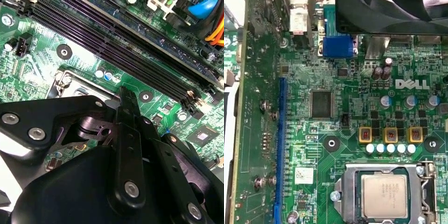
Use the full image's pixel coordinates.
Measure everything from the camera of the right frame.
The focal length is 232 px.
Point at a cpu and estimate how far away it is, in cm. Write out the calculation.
Pixel: (384, 195)
Endpoints: (362, 196), (406, 196)
Apparent span = 406 - 362 = 44 px
Actual span ≈ 3.1 cm
Distance from the camera = focal length * actual span / apparent span = 232 * 3.1 / 44 = 16.3 cm
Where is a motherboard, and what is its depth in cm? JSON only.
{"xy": [347, 151], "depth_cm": 17.1}
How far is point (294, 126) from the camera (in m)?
0.173
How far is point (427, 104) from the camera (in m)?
0.174
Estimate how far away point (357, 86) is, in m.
0.178
